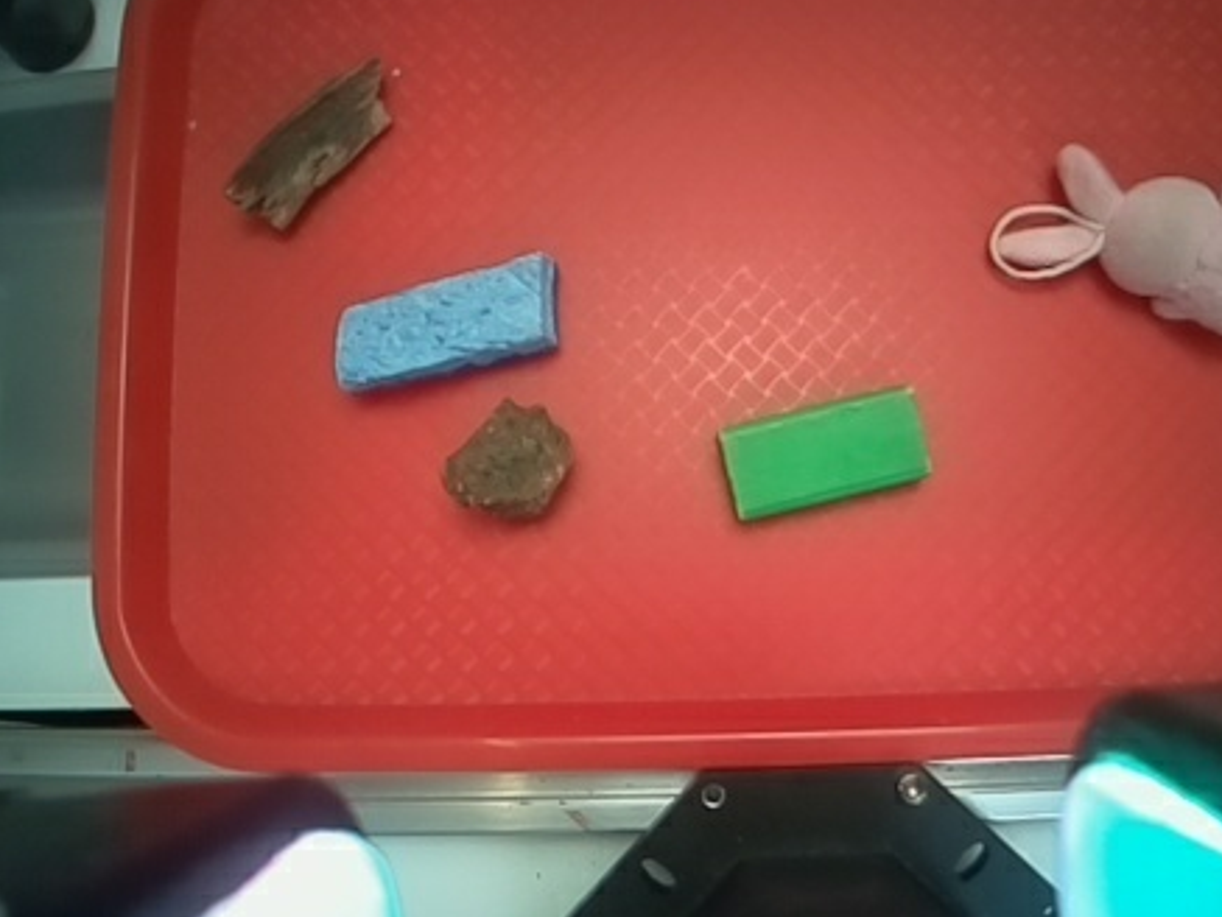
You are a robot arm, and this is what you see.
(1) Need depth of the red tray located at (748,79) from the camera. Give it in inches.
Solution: approx. 12.2 inches
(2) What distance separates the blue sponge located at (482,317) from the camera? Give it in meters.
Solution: approx. 0.279 meters
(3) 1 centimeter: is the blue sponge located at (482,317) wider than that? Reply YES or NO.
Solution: YES
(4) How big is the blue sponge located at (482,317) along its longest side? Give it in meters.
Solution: approx. 0.068 meters
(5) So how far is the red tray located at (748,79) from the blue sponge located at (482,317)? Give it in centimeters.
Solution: approx. 12.3 centimeters
